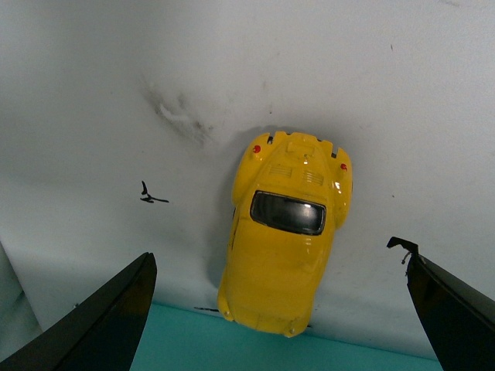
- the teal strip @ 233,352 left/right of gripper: Left.
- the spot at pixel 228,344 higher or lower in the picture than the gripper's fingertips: Lower.
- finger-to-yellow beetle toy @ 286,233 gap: 1 cm.
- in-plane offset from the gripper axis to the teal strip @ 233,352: Left by 2 cm, then down by 9 cm.
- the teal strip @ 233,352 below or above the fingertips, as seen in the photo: Below.
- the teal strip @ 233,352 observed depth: 17 cm.
